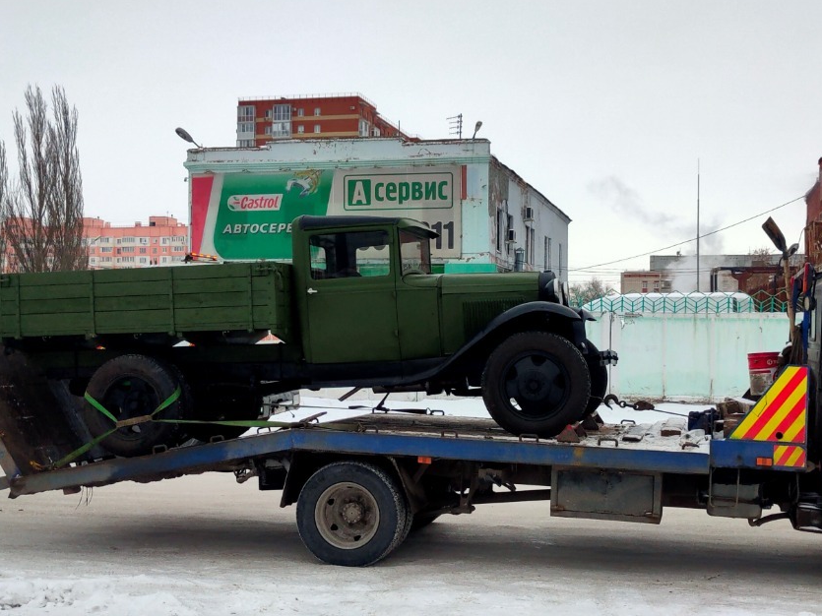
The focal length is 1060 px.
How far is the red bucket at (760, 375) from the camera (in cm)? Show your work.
Endpoints: (758, 351), (755, 400)
Actual size ≈ 39.0 cm
Size in pixels = sqrt((758 - 755)^2 + (400 - 351)^2) = 49 px
Distance from the camera = focal length * actual size / size in pixels = 1060 * 39.0 / 49 = 843.7 cm
